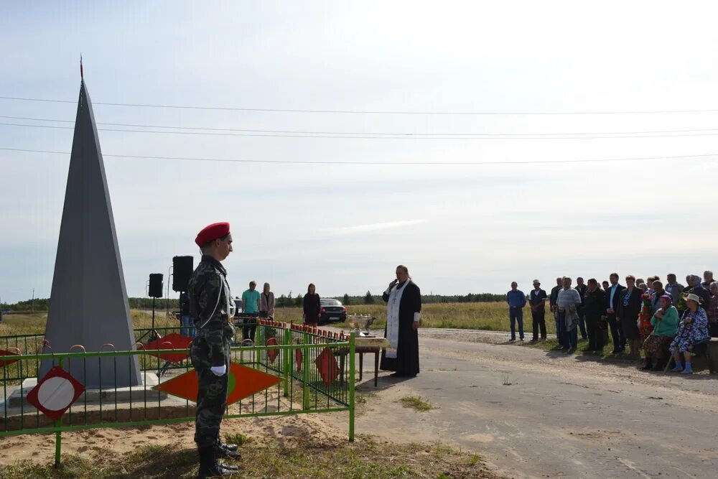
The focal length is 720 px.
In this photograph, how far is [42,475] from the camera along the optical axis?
6219 mm

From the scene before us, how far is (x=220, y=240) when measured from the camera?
6117 mm

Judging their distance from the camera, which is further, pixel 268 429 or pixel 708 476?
pixel 268 429

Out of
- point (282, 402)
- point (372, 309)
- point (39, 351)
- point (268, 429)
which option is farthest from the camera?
point (372, 309)

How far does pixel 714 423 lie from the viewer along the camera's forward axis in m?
8.61

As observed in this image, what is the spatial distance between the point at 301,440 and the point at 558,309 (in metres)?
12.7

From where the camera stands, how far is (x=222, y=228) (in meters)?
6.14

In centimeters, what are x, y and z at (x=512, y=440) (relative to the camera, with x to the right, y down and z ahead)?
(164, 215, 770)

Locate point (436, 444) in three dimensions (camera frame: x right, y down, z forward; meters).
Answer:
(0.80, 2.13, 7.48)

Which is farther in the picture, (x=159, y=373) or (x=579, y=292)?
(x=579, y=292)

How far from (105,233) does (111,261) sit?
356 millimetres

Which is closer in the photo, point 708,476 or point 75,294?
point 708,476

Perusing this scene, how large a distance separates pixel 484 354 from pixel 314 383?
388 inches

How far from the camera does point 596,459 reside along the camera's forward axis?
686cm

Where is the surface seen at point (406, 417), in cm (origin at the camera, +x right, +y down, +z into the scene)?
(59, 224, 906)

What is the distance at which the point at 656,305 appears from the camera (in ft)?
50.3

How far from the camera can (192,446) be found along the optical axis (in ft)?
23.4

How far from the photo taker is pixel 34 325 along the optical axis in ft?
105

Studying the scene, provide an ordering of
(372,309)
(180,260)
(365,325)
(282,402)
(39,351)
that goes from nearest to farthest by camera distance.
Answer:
(282,402) < (39,351) < (180,260) < (365,325) < (372,309)

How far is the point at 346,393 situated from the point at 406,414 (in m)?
0.99

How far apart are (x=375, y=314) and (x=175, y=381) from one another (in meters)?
36.9

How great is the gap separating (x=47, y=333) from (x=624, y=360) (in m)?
12.1

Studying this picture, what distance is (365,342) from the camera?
37.2ft
